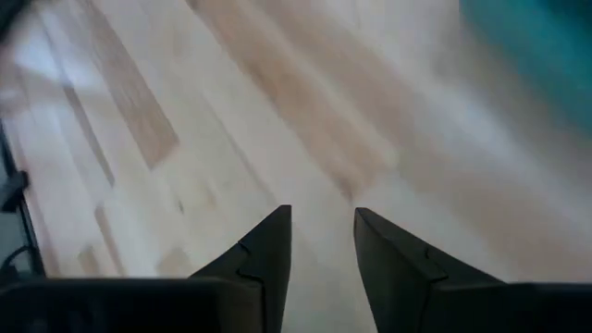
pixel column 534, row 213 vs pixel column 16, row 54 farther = pixel column 16, row 54
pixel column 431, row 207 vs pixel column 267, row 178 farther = pixel column 267, row 178
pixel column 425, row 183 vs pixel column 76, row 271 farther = pixel column 76, row 271
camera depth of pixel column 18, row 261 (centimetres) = 35.4
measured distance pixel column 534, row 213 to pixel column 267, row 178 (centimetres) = 17.1
